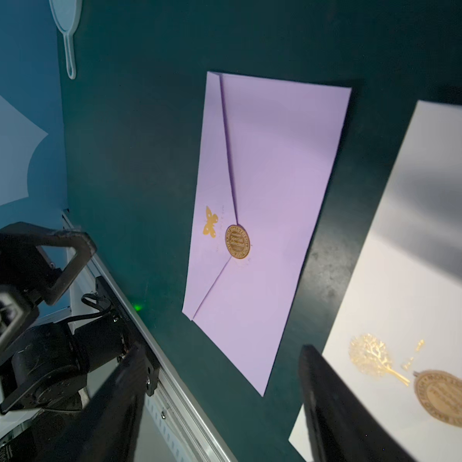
How long is the lilac envelope, measured along its longest visible side in inches? Format: JSON
Answer:
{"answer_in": 8.6}
closer to camera: the round gold seal located at column 235, row 236 or the gold sticker located at column 448, row 397? Format: JSON
Answer:
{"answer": "gold sticker"}
Along the viewing direction, how far away is the lilac envelope in inches? Format: JSON
Answer:
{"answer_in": 6.5}
